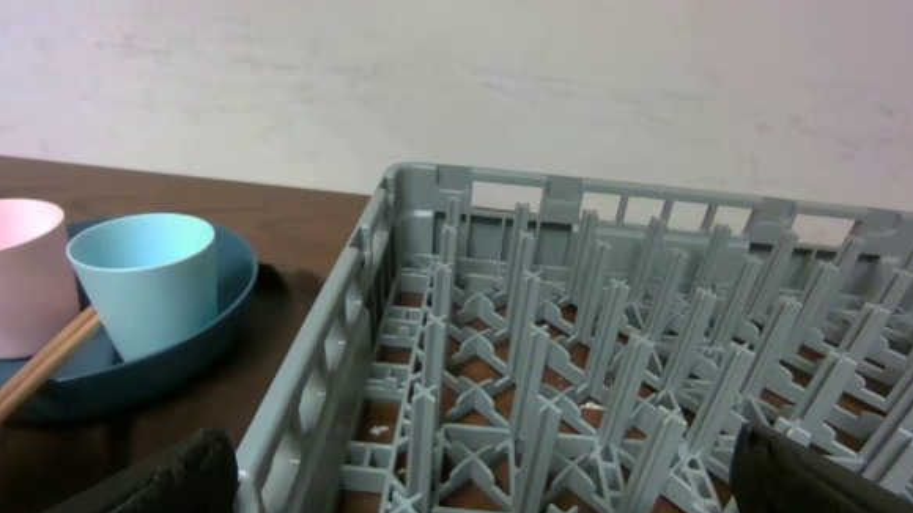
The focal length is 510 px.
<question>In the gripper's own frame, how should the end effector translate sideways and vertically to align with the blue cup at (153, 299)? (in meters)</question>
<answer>The alignment correction needed for the blue cup at (153, 299) in the gripper's frame is 0.180 m to the left and 0.057 m down.</answer>
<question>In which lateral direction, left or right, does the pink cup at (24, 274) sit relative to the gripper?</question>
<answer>left</answer>
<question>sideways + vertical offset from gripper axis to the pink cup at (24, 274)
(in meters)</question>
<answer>Aligning the claw with the pink cup at (24, 274) in the gripper's frame takes 0.258 m to the left and 0.046 m down.</answer>
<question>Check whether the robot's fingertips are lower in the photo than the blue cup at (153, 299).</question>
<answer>Yes.</answer>
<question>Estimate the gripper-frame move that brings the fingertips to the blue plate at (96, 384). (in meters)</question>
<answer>It's 0.198 m to the left, 0.089 m down and 0.146 m forward in the gripper's frame.</answer>
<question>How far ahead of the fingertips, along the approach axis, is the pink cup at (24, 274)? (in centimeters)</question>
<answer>The pink cup at (24, 274): 19.1 cm.</answer>
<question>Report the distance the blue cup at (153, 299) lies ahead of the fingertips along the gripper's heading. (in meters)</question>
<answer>0.182 m or so.</answer>
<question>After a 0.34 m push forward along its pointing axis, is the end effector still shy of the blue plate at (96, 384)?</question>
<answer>No.</answer>
